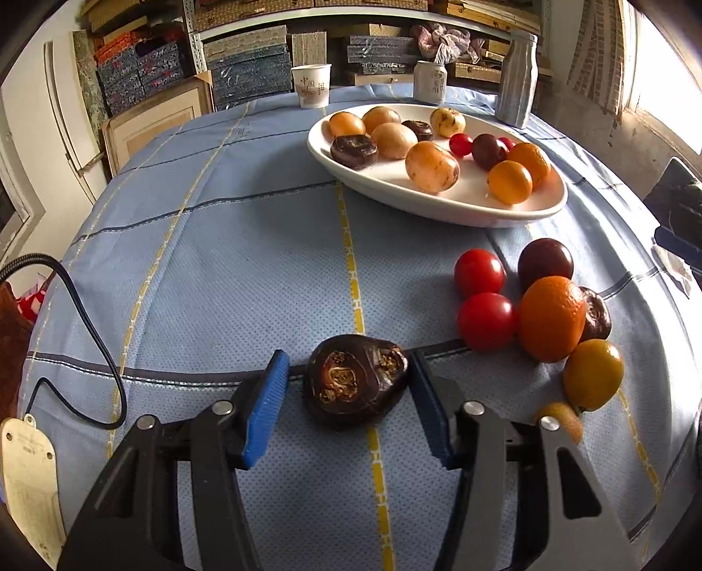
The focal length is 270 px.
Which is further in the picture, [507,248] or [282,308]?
[507,248]

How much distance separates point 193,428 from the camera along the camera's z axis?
6.2cm

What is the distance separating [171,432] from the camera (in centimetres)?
6.3

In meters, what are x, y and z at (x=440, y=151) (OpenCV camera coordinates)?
(0.070, -0.103, 0.175)

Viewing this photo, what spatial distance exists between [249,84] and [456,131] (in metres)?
1.190

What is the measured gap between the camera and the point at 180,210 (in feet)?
0.727

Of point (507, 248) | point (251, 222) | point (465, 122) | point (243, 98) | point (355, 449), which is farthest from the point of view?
point (243, 98)

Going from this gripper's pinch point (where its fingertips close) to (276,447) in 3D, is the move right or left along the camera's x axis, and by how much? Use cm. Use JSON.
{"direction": "left", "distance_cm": 3.2}

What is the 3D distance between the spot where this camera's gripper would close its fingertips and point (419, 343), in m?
0.038

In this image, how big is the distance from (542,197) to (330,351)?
0.231 metres

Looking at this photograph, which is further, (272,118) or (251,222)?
(272,118)

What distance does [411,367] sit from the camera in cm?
10.7

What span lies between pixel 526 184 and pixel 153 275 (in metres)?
0.302

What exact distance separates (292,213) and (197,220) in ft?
0.297

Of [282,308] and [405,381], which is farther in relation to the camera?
[282,308]

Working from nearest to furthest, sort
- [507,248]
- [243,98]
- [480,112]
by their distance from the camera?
[507,248] < [480,112] < [243,98]

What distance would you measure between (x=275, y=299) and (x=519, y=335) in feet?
0.449

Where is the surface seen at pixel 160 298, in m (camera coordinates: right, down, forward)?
(-0.132, 0.006, 0.158)

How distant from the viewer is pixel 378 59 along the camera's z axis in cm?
92.7

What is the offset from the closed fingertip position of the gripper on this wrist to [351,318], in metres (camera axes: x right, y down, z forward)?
(0.003, -0.019, 0.015)

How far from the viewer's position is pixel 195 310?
0.152 metres

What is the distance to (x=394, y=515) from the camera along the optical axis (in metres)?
0.082

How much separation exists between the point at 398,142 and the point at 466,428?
0.775ft

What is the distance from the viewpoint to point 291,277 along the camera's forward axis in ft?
0.539

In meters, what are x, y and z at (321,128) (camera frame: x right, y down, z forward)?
(-0.026, -0.161, 0.236)

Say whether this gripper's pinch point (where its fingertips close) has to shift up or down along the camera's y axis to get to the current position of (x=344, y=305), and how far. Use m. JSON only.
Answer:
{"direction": "up", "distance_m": 0.026}

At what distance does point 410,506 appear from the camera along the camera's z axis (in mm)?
84
